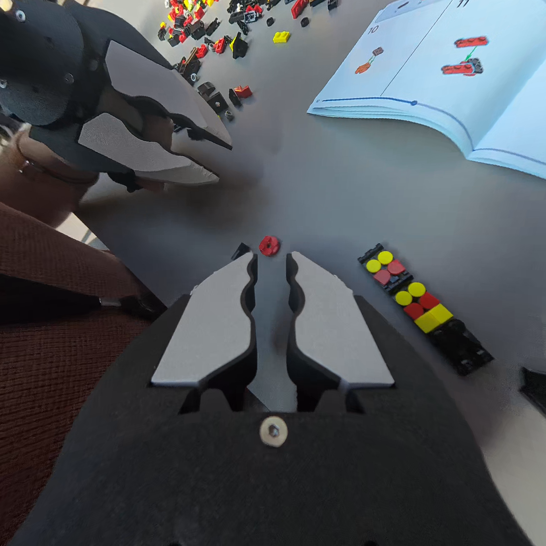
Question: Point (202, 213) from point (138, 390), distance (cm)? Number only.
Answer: 18.5

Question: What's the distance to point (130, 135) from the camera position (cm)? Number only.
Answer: 15.4

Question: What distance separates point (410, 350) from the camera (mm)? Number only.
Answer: 72

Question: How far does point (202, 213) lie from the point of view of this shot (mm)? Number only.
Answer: 220

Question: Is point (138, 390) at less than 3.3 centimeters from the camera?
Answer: No

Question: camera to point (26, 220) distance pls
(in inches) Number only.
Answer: 7.4

